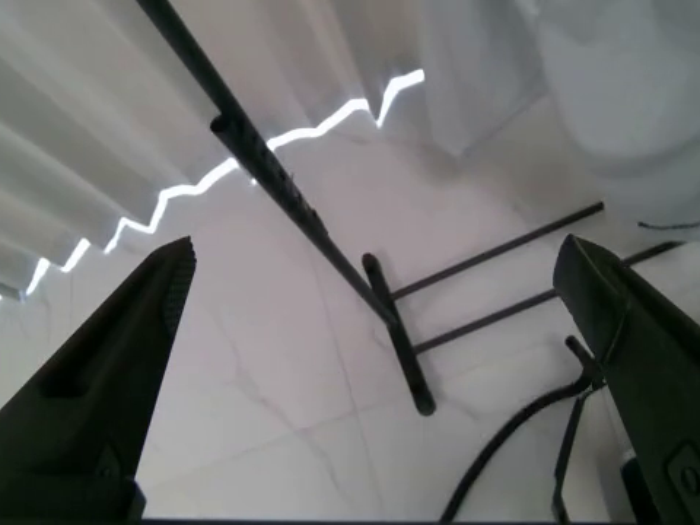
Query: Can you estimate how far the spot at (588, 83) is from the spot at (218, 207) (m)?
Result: About 1.12m
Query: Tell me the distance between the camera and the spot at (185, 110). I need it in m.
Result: About 1.23m
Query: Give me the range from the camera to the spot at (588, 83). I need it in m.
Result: About 0.54m
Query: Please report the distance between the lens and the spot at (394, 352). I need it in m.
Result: About 1.10m
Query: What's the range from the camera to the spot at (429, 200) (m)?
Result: About 1.24m
